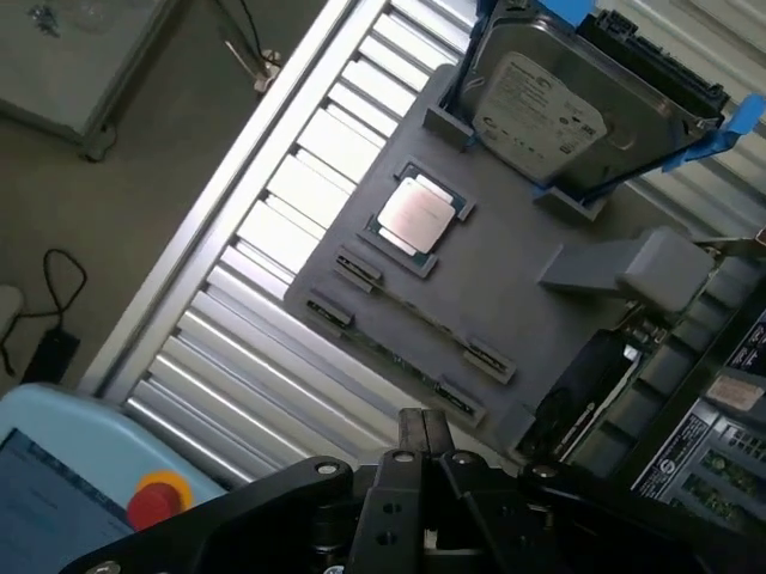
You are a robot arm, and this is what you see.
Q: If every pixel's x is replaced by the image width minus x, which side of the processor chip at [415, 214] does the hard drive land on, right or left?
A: left
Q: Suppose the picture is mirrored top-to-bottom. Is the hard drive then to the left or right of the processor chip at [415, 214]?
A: right
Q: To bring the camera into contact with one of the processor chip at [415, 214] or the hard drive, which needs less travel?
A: the hard drive
